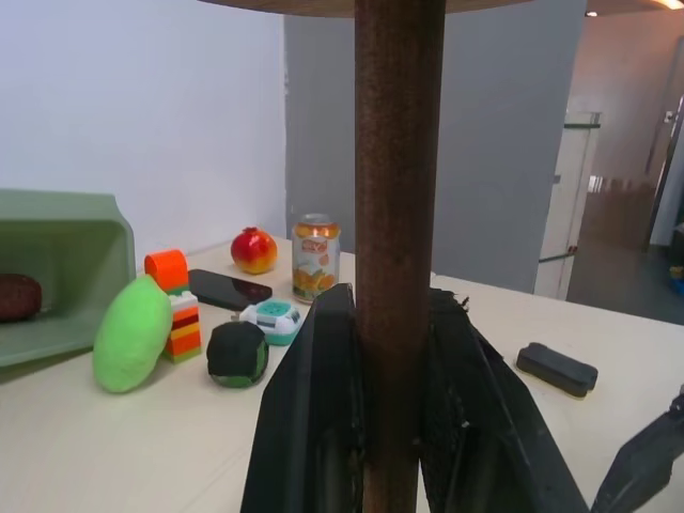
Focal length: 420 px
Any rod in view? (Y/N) Y.
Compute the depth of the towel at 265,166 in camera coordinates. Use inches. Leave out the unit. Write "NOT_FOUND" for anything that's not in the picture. NOT_FOUND
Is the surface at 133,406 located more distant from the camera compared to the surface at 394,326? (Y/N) Y.
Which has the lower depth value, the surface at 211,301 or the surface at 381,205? surface at 381,205
